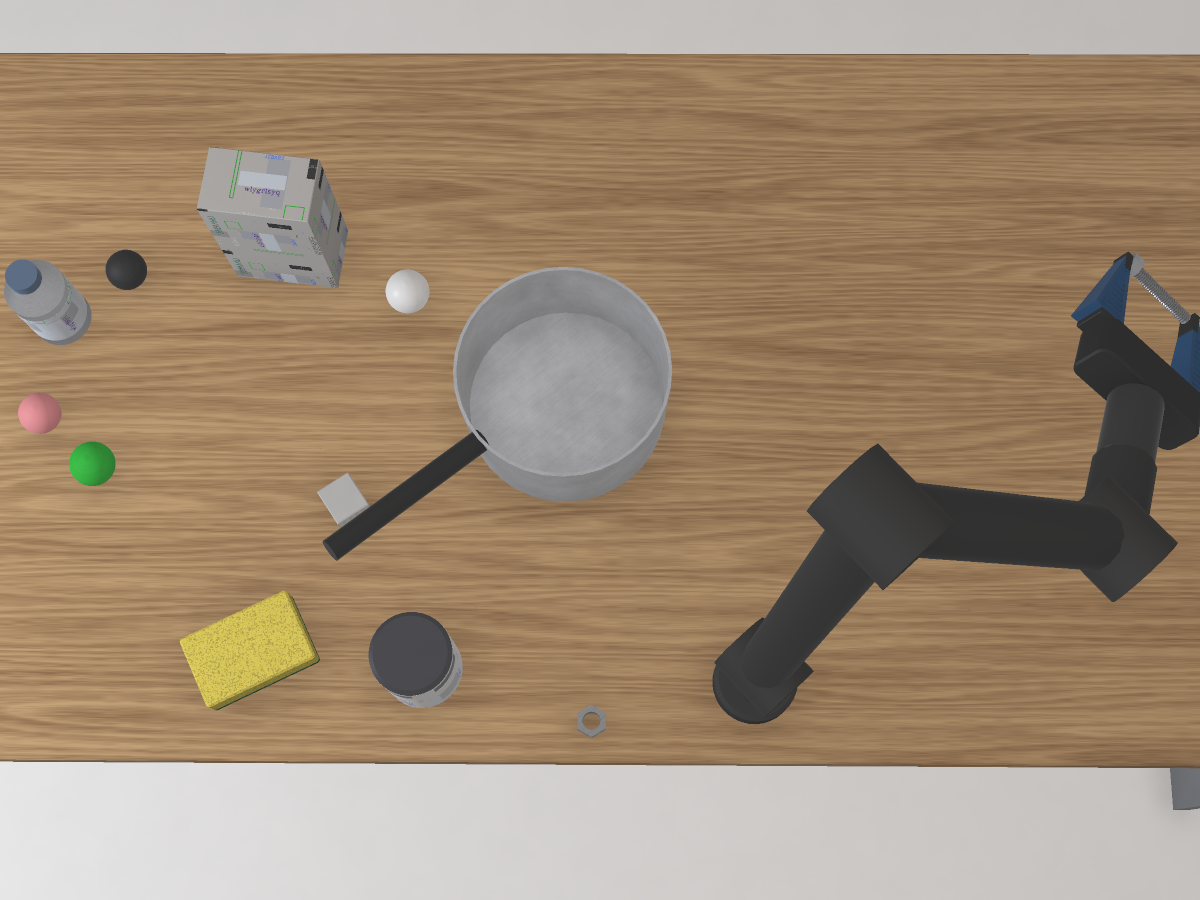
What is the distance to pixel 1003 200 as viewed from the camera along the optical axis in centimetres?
170.7

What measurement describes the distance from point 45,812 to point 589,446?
39.46 inches

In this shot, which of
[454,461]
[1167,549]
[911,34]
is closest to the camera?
[1167,549]

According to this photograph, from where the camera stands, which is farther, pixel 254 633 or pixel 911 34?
pixel 911 34

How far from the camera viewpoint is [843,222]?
170.2 centimetres

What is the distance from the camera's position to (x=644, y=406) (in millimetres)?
1651

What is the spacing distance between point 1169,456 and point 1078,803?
0.698 m

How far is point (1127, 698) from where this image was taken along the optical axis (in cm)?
158.0

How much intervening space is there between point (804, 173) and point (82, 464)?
0.764 m

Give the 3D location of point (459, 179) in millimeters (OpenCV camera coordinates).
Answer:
(-142, -274, 1718)

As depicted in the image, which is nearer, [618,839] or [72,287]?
[72,287]

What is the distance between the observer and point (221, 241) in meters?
1.600

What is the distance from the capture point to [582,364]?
1.663m

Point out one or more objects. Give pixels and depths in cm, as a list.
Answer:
- sponge [249, 650]: 156.7 cm
- ball [39, 413]: 162.0 cm

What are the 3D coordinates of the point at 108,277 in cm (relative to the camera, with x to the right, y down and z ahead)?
(-48.3, -16.9, 166.5)

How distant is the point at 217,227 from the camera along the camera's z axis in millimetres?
1565

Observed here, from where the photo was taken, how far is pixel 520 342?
166.9 cm

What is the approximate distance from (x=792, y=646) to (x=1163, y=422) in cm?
31.8
